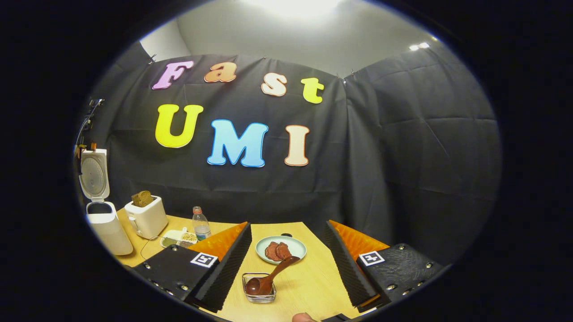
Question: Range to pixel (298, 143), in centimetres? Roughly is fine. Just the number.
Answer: 93

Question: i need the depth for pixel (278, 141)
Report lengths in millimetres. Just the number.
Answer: 891

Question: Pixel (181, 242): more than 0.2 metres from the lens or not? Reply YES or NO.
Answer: YES

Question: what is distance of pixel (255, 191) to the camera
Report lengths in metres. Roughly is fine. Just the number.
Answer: 0.84

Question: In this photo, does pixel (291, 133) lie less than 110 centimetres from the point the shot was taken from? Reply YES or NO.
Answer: YES

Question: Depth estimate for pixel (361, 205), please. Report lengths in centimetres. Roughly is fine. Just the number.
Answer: 73

